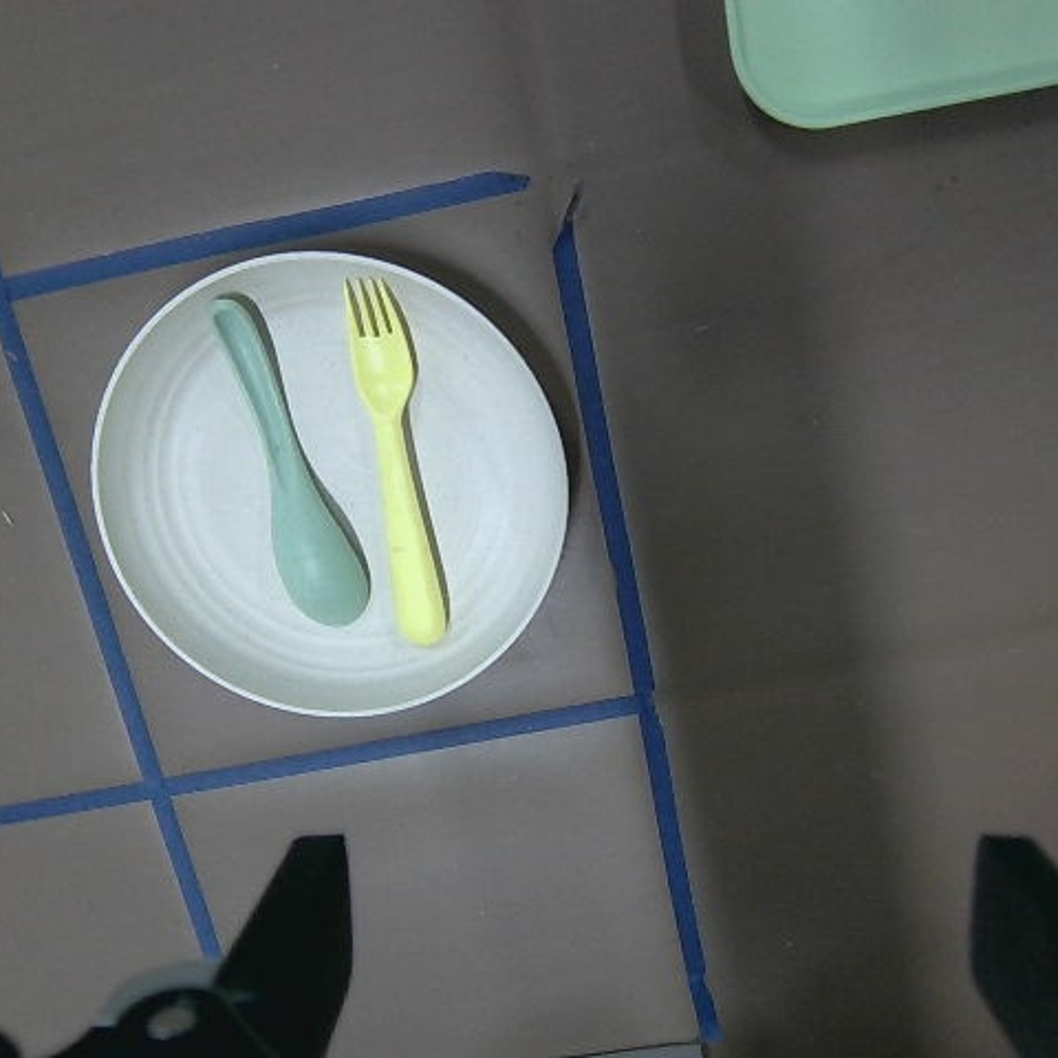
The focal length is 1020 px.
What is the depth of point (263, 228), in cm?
42.7
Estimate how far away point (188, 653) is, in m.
0.46
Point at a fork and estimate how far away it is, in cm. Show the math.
Pixel: (384, 373)
Edge pixels: (369, 281), (431, 642)
Size in pixels = √((431 - 369)² + (642 - 281)²) = 366 px
Actual size ≈ 15.7 cm
Distance from the camera = focal length × actual size / size in pixels = 1020 × 15.7 / 366 = 43.8 cm
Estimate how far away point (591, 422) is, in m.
0.45
